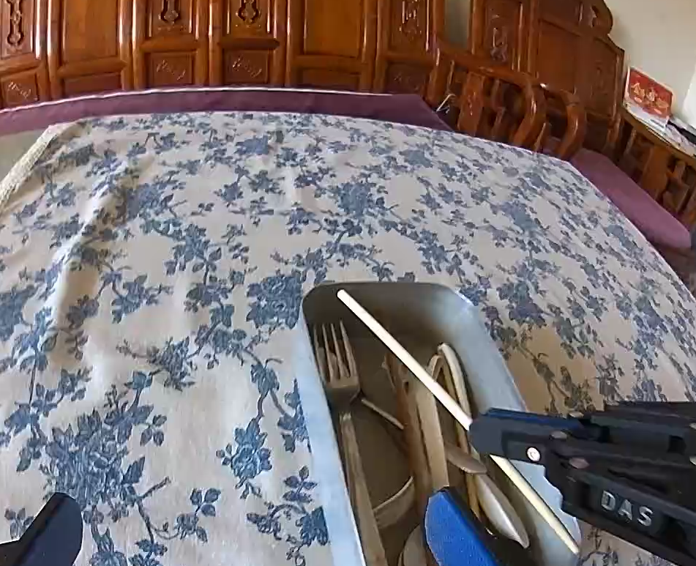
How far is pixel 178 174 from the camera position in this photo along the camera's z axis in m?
0.492

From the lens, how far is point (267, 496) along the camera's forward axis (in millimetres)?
225

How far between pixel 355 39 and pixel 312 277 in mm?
1150

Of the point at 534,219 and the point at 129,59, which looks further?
the point at 129,59

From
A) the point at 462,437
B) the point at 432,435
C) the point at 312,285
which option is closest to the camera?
the point at 432,435

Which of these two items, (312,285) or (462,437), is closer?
(462,437)

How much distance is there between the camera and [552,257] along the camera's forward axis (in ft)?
1.690

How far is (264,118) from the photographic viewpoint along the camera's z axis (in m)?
0.682

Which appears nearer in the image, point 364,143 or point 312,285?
point 312,285

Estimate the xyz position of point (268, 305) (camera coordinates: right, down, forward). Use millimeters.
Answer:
(-62, 17, 347)

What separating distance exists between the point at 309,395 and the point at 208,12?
1280 mm

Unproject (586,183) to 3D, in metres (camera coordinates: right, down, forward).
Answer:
(0.484, -0.217, 0.804)

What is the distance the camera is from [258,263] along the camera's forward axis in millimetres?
386

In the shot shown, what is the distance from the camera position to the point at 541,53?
1370 millimetres

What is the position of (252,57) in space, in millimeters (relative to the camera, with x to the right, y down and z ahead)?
(-246, -685, 1208)

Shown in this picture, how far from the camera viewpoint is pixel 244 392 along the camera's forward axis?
27.8cm

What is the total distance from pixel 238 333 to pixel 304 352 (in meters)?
0.086

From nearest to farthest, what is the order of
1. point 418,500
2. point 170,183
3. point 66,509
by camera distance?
point 66,509, point 418,500, point 170,183

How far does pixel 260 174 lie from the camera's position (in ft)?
1.697

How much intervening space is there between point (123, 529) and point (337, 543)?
0.115m

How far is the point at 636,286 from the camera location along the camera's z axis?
0.528 meters

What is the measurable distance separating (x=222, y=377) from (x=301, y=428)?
0.065m

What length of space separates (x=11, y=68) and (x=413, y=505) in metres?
1.533
